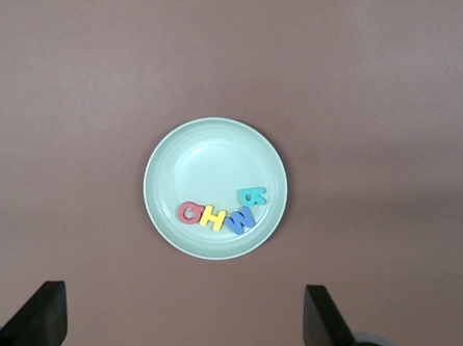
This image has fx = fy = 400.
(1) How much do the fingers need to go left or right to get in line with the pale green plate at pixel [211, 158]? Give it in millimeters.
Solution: right by 10 mm
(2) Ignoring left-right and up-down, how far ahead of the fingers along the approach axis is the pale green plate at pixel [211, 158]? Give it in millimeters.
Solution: 415 mm
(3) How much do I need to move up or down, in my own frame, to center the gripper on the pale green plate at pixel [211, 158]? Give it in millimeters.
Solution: up by 18 mm
